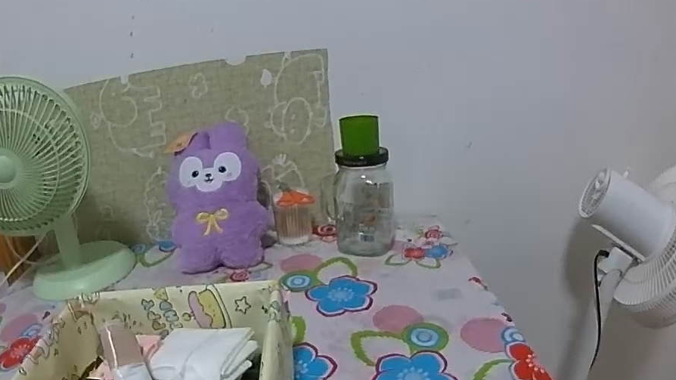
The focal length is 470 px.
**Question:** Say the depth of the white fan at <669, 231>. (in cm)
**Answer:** That's 56.9 centimeters.

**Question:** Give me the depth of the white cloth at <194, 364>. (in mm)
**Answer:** Estimated at 314 millimeters.

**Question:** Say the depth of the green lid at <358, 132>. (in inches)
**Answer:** Depth: 22.8 inches.

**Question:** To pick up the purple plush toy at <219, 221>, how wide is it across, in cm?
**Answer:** I'd say 12.4 centimeters.

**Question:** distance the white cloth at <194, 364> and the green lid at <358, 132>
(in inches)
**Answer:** ~15.0 inches

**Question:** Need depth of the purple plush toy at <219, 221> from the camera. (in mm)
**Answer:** It's roughly 621 millimeters from the lens.

